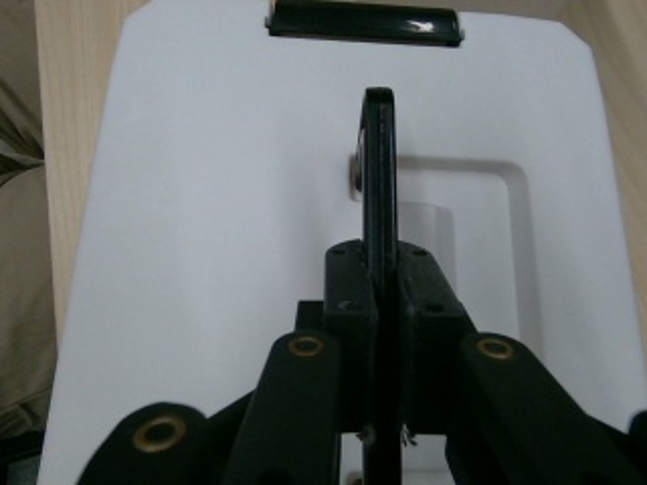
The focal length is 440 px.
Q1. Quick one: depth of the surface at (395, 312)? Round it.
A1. 0.09 m.

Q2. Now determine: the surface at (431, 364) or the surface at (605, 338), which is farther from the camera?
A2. The surface at (605, 338).

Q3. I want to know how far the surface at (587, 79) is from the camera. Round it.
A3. 0.15 m.

